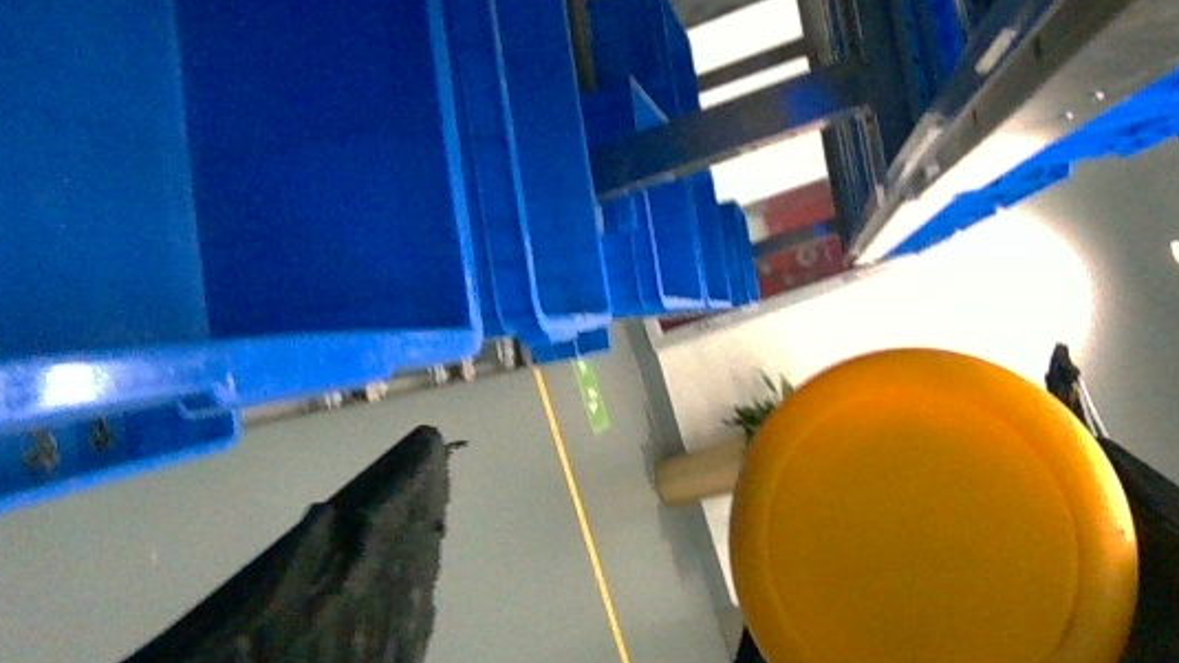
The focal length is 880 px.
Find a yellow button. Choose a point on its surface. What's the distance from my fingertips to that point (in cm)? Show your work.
Where the fingertips would meet: at (746, 454), depth ≈ 10.2 cm
Yellow button: at (933, 547), depth ≈ 8.6 cm
Ahead = object depth - fingertip depth = 8.6 - 10.2 = -1.6 cm
Right of the fingertips ≈ 1.7 cm
Down from the fingertips ≈ 0.6 cm
Distance = √(ahead² + right² + down²) = √((-1.6)² + 1.7² + 0.6²) = 2.4 cm
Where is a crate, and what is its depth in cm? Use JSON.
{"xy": [219, 225], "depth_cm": 52.5}
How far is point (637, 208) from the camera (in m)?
1.201
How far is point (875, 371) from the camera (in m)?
0.092
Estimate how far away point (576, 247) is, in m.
0.940
